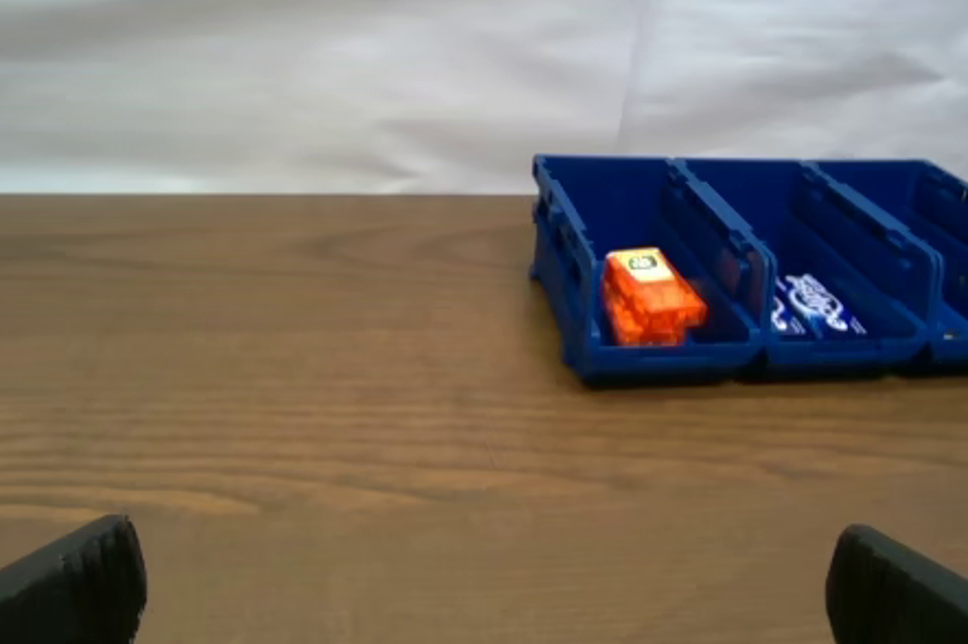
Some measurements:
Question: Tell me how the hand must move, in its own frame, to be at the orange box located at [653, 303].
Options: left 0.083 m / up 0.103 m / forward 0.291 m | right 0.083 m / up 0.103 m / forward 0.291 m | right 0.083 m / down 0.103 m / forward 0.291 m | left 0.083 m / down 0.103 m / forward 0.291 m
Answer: right 0.083 m / down 0.103 m / forward 0.291 m

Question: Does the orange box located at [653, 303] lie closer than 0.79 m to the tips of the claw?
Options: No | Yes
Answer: Yes

